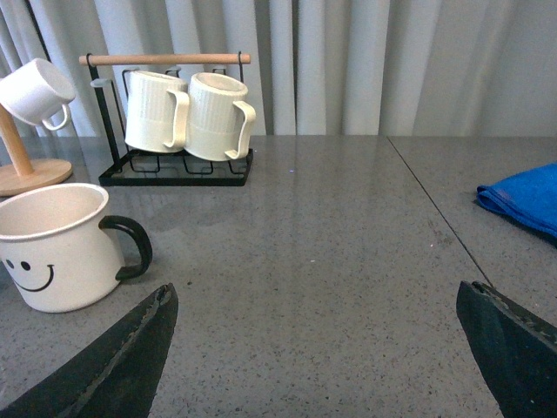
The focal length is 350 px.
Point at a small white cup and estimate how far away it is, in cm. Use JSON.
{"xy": [159, 100], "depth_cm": 45.6}
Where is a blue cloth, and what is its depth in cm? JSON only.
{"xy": [525, 196], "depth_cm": 43.7}
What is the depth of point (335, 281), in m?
0.34
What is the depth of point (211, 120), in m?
0.46
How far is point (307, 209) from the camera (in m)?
0.46
